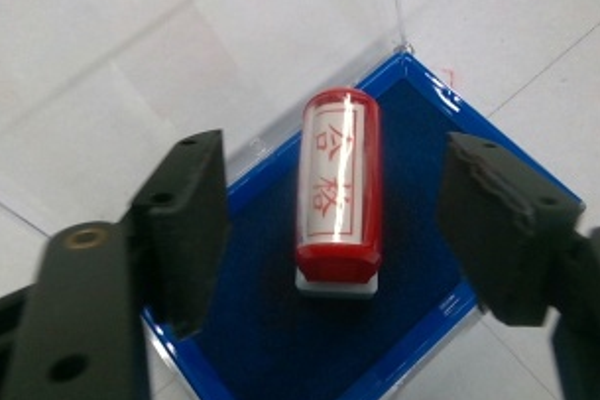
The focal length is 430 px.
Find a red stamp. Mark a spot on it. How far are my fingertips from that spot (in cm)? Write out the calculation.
Where the fingertips would meet: pixel (323, 186), depth ≈ 10.8 cm
Red stamp: pixel (339, 190), depth ≈ 10.3 cm
Ahead = object depth - fingertip depth = 10.3 - 10.8 = -0.5 cm
Right of the fingertips ≈ 0.4 cm
Down from the fingertips ≈ 0.1 cm
Straight-line distance = √(ahead² + right² + down²) = √((-0.5)² + 0.4² + 0.1²) = 0.6 cm
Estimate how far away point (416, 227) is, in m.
0.142
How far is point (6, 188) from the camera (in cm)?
17.2
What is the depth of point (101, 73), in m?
0.188
